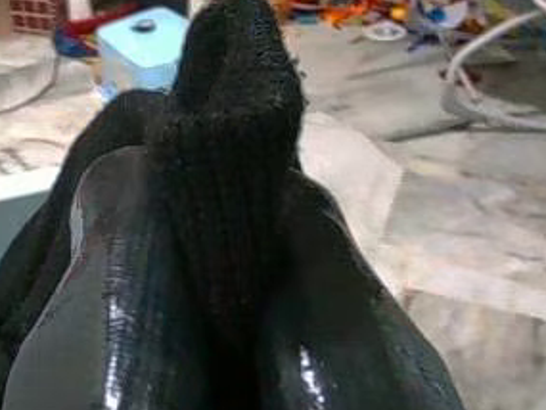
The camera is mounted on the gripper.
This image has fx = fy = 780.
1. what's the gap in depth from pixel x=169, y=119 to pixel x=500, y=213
~147.6 centimetres
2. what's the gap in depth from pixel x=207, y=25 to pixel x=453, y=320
~123.0 centimetres
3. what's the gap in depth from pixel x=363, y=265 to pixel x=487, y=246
~138.7 centimetres
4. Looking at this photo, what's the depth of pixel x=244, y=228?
~6.5 centimetres
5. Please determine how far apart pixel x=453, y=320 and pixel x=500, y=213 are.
~31.6 centimetres
